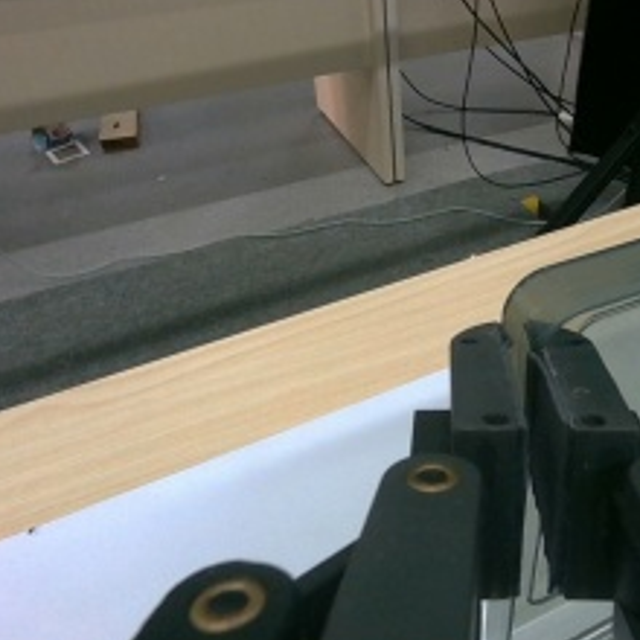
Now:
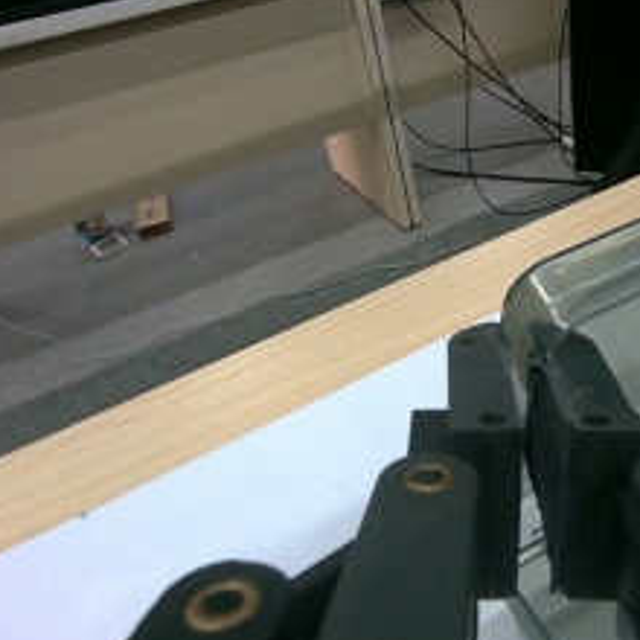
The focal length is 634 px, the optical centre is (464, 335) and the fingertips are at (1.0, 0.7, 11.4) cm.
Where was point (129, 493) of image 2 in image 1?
[87, 508]
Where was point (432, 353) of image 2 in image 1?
[434, 381]
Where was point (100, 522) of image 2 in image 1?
[51, 540]
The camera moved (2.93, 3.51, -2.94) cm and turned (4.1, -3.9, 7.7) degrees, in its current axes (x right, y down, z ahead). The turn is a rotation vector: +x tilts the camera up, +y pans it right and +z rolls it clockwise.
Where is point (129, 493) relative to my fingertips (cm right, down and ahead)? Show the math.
Same point in image 1: (87, 508)
Lens distortion: small
With the camera's turn undone = (87, 508) rotated by (-4.1, 3.9, -7.7) degrees = (164, 597)
Disparity in y = 597 − 493 = 104 px
Pixels from centre = 597 − 335 = 262 px
Depth = (focal length × move down − pixels from centre × move ahead) / disparity = (634 × 3.51 − 262 × (-2.94)) / 104 = (2225.34 − (-770.28)) / 104 = 2995.62 / 104 = 28.8 cm
Right of the camera ≈ -15.4 cm
Down from the camera ≈ 7.2 cm
Offset = (right, down, depth) − fingertips = (-15.4, 7.2, 28.8) − (1.0, 0.7, 11.4) = (-16.4, 6.5, 17.4) cm
Between the fingers? no
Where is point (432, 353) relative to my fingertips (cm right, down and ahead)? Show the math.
Same point in image 1: (434, 381)
Lens distortion: small
With the camera's turn undone = (434, 381) rotated by (-4.1, 3.9, -7.7) degrees = (487, 428)
Disparity in y = 428 − 353 = 75 px
Pixels from centre = 428 − 335 = 93 px
Depth = (focal length × move down − pixels from centre × move ahead) / disparity = (634 × 3.51 − 93 × (-2.94)) / 75 = (2225.34 − (-273.42)) / 75 = 2498.76 / 75 = 33.3 cm
Right of the camera = (x − centre x) × depth / focal length = (432 − 464) × 33.3 / 634 = -1.7 cm
Down from the camera = (y − centre y) × depth / focal length = (353 − 335) × 33.3 / 634 = 0.9 cm
Offset = (right, down, depth) − fingertips = (-1.7, 0.9, 33.3) − (1.0, 0.7, 11.4) = (-2.7, 0.2, 21.9) cm
Between the fingers? no
